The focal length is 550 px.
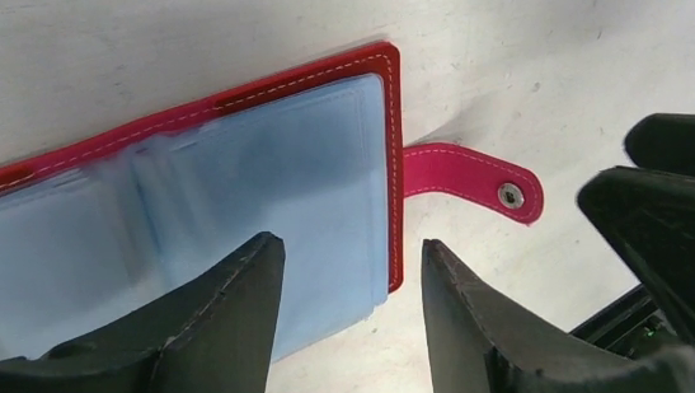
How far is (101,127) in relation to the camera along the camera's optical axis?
0.434 feet

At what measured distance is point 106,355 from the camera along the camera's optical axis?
0.232 ft

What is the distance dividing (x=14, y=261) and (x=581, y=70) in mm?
216

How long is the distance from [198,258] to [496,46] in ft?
0.409

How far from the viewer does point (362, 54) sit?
16.2cm

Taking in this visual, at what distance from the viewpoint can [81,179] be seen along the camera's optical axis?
0.429 ft

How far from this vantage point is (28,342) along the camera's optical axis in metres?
0.140

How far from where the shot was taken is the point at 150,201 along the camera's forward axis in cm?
14.2

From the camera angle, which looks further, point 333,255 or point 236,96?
point 333,255

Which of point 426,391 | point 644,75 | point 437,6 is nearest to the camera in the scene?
point 437,6

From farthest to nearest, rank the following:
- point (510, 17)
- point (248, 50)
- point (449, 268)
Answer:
point (510, 17)
point (248, 50)
point (449, 268)

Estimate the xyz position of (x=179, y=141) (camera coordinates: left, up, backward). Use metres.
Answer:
(0.042, 0.014, -0.140)

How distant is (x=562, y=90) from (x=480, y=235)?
7.3 cm

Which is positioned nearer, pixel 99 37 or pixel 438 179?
pixel 99 37

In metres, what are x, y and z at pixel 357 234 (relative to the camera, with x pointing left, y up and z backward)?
(-0.004, -0.013, -0.187)

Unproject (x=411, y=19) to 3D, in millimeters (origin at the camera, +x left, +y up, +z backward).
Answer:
(-20, 54, -167)

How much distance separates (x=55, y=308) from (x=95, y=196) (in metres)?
0.031

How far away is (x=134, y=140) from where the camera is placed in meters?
0.138

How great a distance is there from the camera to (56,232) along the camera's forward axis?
13.2cm

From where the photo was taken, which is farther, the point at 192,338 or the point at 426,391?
the point at 426,391

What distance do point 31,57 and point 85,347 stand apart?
0.072m

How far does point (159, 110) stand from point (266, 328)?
0.060 m

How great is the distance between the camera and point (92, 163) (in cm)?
13.3
